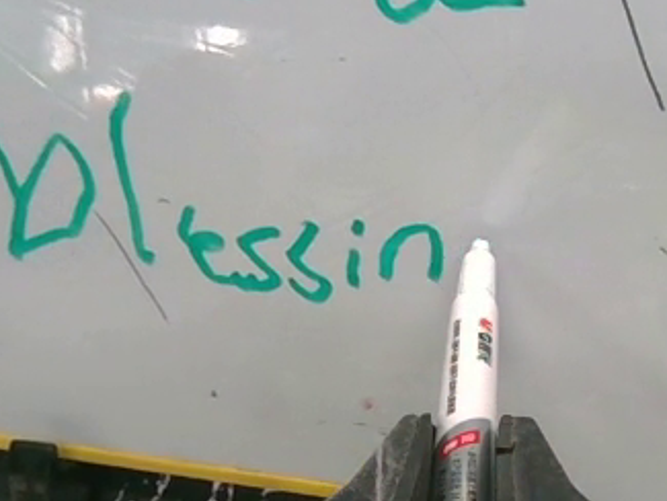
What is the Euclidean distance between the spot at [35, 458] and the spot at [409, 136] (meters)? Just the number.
0.154
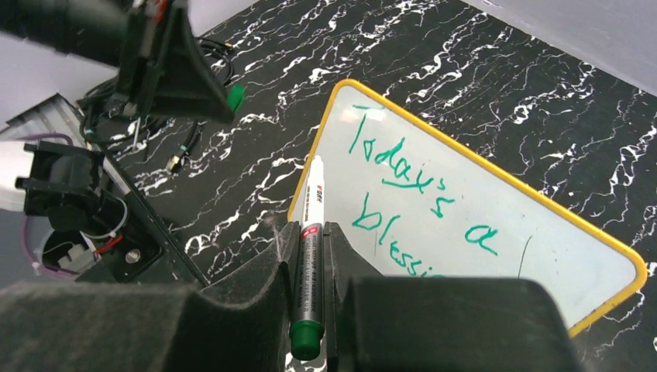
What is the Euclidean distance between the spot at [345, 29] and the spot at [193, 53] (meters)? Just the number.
0.469
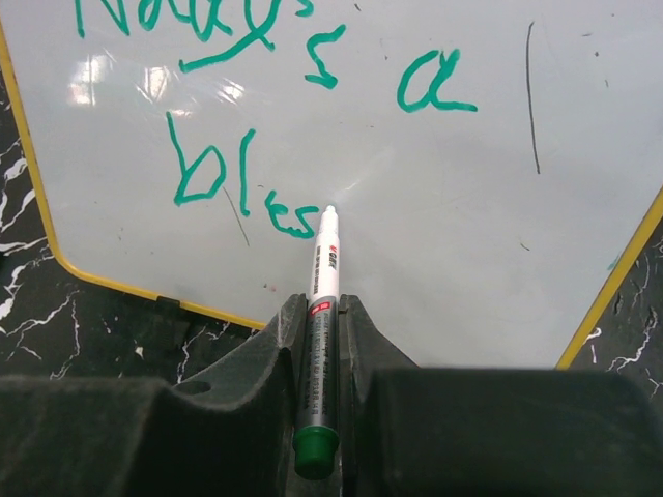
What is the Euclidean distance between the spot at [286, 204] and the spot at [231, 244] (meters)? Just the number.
0.042
